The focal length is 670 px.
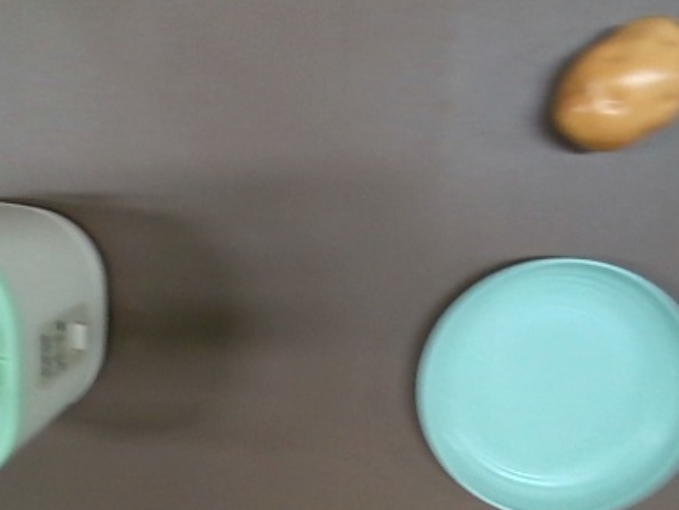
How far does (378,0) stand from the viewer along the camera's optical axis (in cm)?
46.9

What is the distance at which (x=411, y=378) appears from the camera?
510 mm

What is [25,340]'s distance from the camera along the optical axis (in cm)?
37.6

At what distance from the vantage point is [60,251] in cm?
44.6

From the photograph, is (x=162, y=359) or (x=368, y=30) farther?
(x=162, y=359)

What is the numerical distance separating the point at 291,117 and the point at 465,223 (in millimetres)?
147

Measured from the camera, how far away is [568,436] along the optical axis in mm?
495

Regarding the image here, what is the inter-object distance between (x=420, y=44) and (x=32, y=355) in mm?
323

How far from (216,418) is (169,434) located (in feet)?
0.140

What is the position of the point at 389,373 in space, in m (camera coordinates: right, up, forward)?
(0.038, -0.091, 0.512)

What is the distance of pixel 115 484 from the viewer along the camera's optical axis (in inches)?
21.69

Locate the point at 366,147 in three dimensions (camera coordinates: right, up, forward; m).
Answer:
(0.019, 0.077, 0.485)

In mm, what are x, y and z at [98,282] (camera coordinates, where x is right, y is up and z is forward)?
(-177, -21, 490)

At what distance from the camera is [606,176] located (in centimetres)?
47.3

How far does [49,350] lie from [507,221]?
0.320m

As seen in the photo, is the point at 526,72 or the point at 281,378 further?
the point at 281,378

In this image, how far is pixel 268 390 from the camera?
1.717 feet

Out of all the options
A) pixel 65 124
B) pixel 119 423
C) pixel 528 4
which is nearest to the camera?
pixel 528 4

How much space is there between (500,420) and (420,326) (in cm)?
9.2

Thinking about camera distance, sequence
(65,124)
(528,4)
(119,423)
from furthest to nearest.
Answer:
(119,423), (65,124), (528,4)

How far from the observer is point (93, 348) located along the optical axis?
1.591ft

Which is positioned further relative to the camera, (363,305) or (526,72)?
(363,305)

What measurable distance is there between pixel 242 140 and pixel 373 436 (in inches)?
9.74
